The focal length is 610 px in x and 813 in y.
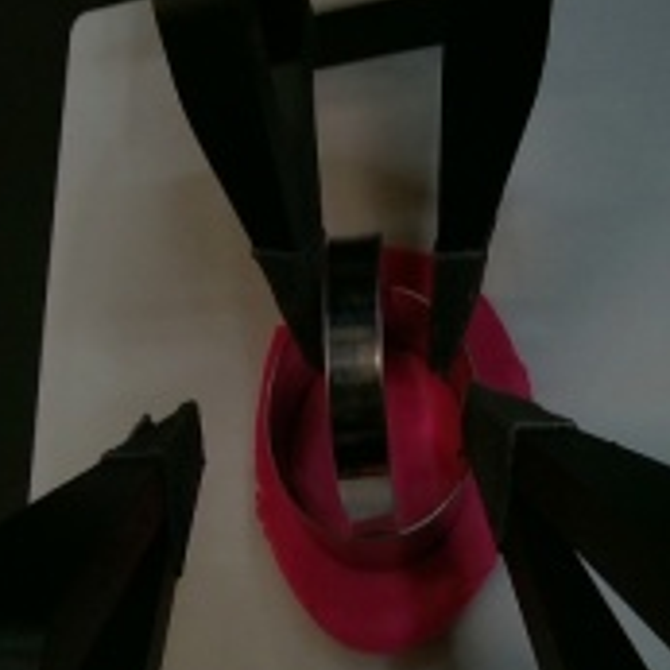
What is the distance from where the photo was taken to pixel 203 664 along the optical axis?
0.192 metres

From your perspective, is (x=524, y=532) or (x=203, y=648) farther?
(x=203, y=648)

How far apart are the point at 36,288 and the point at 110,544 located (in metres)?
0.185

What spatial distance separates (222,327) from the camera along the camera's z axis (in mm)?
229

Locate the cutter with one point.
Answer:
(362,346)

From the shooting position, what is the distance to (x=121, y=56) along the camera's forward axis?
27.7 centimetres

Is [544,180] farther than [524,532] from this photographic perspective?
Yes

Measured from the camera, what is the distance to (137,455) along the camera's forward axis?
0.114 metres

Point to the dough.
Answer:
[385, 609]

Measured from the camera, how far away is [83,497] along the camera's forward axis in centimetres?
9.7

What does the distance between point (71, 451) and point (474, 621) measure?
152 millimetres

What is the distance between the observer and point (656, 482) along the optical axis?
0.095 metres

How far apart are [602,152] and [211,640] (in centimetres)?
18.4

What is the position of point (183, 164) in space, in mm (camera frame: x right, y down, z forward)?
(-64, -54, 255)

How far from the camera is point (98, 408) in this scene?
0.227 m

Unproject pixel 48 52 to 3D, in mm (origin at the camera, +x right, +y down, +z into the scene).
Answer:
(-138, -102, 285)

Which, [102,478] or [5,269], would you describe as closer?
[102,478]

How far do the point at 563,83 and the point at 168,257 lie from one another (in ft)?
0.522

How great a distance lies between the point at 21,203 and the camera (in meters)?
0.260
